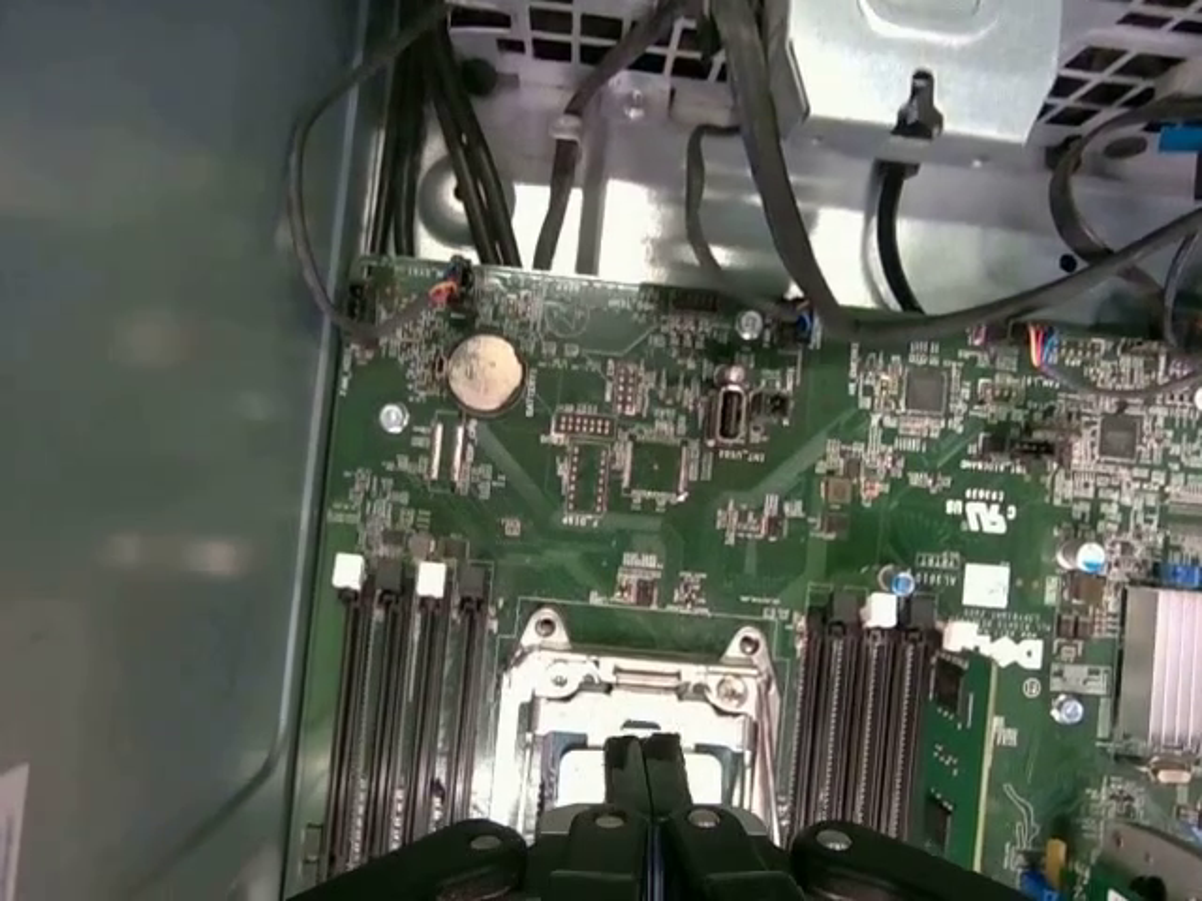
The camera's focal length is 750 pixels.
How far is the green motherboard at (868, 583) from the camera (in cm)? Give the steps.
Actual span: about 24.2 cm
Opposite edges: (318, 577), (1189, 587)
Apparent span = sqrt((1189 - 318)^2 + (587 - 577)^2) = 871 px
Depth = focal length * actual span / apparent span = 750 * 24.2 / 871 = 20.8 cm
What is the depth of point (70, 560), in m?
0.10
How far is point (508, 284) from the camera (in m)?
0.21
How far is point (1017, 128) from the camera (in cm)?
12.8
